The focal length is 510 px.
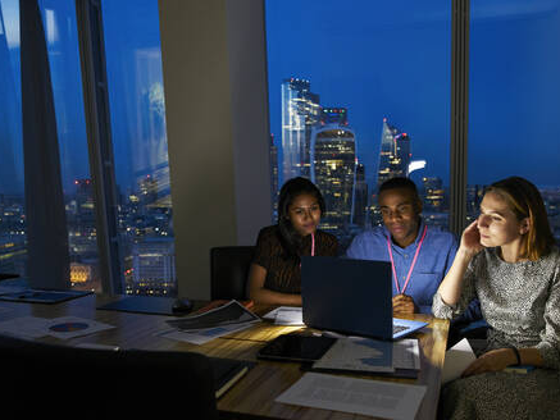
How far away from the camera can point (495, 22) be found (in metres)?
3.18

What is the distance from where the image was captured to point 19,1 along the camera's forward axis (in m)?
4.19

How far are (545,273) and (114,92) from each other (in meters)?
3.65

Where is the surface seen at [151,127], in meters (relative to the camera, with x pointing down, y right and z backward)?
(-0.70, -1.09, -4.28)

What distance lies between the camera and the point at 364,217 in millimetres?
3581

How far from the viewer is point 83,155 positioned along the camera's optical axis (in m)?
4.43

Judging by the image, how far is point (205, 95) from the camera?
3.40m

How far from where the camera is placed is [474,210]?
3303 millimetres

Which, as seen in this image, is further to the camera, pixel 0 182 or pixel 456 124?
pixel 0 182

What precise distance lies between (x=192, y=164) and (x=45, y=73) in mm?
1846

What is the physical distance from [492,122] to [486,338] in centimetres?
154

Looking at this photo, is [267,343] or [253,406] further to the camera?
[267,343]

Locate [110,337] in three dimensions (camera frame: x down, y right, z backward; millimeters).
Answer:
(452, -600, -1778)

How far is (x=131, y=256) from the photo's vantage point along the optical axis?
4499 mm

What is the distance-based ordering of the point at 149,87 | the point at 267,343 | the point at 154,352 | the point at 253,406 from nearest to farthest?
the point at 154,352, the point at 253,406, the point at 267,343, the point at 149,87

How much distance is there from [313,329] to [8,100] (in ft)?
13.0

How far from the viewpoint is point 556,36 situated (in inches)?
123

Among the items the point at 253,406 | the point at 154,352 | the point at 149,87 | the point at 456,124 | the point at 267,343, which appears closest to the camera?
the point at 154,352

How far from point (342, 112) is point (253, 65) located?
2.30ft

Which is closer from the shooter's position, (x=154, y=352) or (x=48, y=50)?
(x=154, y=352)

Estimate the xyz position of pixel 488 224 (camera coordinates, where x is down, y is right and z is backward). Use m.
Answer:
(0.05, 0.76, -1.92)

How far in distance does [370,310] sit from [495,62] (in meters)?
2.24

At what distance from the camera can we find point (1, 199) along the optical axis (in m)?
4.58
